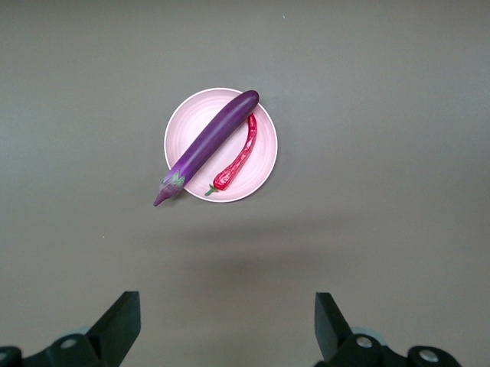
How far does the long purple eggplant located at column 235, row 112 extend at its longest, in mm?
Best guess, 244 mm.
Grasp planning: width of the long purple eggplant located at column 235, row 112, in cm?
3.5 cm, roughly.
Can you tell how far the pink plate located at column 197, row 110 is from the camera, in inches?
20.6 in or so.
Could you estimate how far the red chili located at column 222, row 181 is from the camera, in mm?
517 mm, roughly.
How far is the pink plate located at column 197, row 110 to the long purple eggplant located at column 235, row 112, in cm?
Looks like 9.0 cm.
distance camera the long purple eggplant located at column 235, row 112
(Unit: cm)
It's roughly 46.8 cm from the lens.
